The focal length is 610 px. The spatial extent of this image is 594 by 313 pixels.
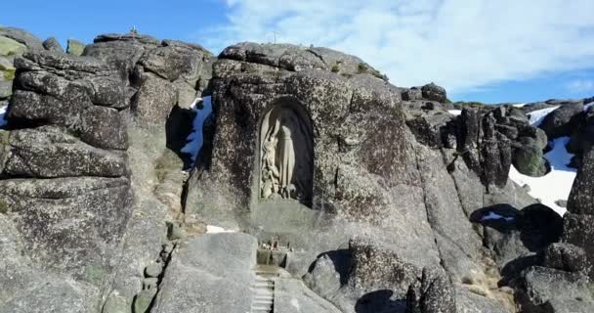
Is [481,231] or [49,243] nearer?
[49,243]

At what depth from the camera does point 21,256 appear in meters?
16.4

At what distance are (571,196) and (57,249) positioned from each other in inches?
665

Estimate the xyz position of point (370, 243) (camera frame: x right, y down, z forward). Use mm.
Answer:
(2234, 2619, 18500)

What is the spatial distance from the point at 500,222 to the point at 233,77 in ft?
37.5

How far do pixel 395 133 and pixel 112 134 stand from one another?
9910mm

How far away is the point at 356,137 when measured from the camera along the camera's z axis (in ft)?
70.5

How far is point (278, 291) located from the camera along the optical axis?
57.2 feet

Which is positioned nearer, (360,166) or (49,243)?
(49,243)

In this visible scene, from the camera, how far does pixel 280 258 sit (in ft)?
64.5

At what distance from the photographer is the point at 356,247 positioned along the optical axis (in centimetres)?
1848

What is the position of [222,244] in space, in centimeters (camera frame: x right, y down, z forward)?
(-234, 274, 1916)

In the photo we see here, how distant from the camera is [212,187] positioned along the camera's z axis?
22.1 metres

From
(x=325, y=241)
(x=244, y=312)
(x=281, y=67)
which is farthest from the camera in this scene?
(x=281, y=67)

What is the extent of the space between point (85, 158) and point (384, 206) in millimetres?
9949

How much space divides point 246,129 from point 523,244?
10781 mm

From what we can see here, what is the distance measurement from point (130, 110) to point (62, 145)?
23.3 ft

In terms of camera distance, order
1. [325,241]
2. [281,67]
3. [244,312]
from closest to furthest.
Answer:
[244,312], [325,241], [281,67]

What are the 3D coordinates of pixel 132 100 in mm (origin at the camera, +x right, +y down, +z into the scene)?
(-6768, -2309, 25109)

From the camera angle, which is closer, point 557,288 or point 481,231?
point 557,288

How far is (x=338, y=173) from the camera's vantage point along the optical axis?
69.7 feet

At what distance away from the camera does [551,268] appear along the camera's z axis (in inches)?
765

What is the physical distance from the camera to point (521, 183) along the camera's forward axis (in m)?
28.3
